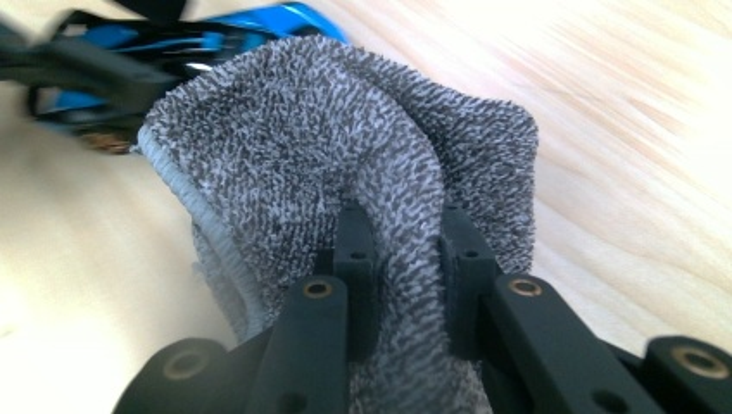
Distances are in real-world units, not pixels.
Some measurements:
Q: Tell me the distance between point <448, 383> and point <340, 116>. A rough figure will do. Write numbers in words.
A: six centimetres
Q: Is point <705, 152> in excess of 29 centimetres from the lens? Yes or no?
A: no
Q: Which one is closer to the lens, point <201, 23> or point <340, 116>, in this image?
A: point <340, 116>
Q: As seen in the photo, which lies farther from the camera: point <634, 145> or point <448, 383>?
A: point <634, 145>
